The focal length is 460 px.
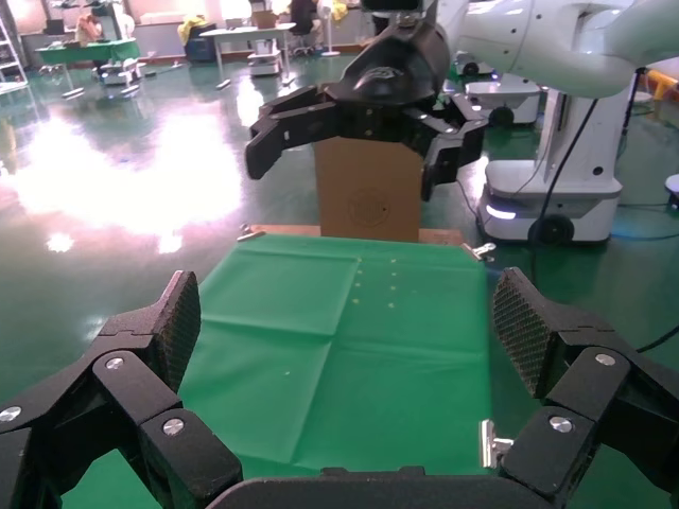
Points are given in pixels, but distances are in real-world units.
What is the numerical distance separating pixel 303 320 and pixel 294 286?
0.379 feet

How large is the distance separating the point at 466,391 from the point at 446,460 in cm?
13.7

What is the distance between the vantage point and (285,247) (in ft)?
3.650

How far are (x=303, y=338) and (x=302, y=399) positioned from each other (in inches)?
5.54

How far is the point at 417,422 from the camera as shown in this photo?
2.252 feet

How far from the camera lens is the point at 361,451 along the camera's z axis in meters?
0.640

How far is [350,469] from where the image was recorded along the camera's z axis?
2.015 ft

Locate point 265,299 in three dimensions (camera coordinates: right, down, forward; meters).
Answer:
(-0.151, 0.092, 0.934)

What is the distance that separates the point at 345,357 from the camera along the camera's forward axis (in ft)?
2.619

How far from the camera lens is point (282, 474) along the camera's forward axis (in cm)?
60.5

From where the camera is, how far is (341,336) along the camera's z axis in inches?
33.26

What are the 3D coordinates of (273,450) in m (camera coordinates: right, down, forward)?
(-0.093, 0.273, 0.635)

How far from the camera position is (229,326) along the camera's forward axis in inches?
33.87

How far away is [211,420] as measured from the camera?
0.673 meters

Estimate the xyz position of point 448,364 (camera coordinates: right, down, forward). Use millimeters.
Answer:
(184, 187, 792)

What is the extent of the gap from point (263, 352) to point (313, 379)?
4.28 inches

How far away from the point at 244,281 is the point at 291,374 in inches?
11.51
